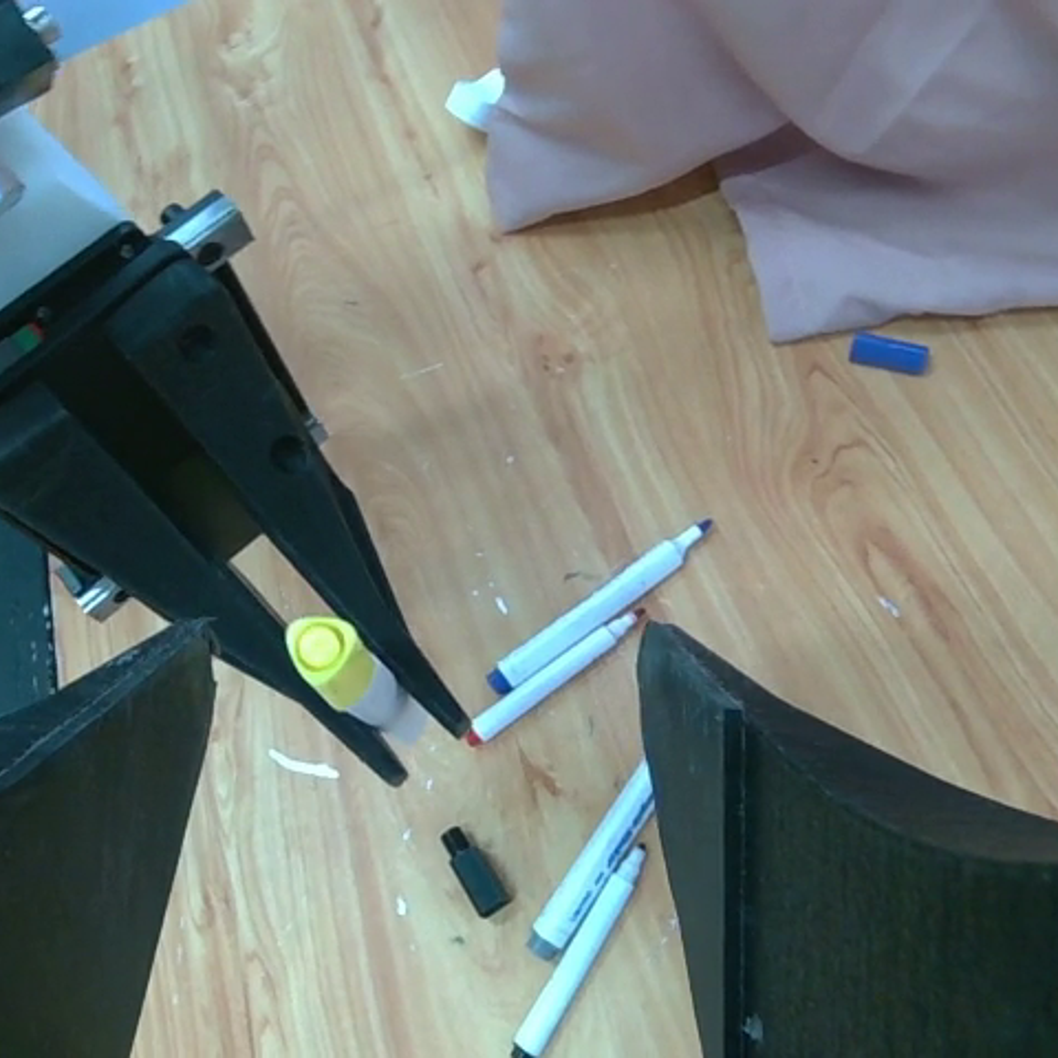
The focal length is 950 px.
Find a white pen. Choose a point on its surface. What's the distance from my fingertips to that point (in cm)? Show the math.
Where the fingertips would meet: at (422, 648), depth ≈ 14.9 cm
White pen: at (660, 560), depth ≈ 38.3 cm
Forward = object depth - fingertip depth = 38.3 - 14.9 = 23.4 cm
Right of the fingertips ≈ 8.6 cm
Down from the fingertips ≈ -0.4 cm
Straight-line distance = sqrt(forward^2 + right^2 + down^2) = sqrt(23.4^2 + 8.6^2 + (-0.4)^2) = 24.9 cm
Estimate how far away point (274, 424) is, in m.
0.20
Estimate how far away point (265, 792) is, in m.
0.39
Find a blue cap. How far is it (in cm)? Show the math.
Position in the image: (887, 353)
Edge pixels: (851, 345), (926, 363)
Size in pixels = sqrt((926 - 851)^2 + (363 - 345)^2) = 77 px
Actual size ≈ 3.0 cm
Depth = focal length * actual size / size in pixels = 950 * 3.0 / 77 = 37.0 cm
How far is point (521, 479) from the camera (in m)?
0.43
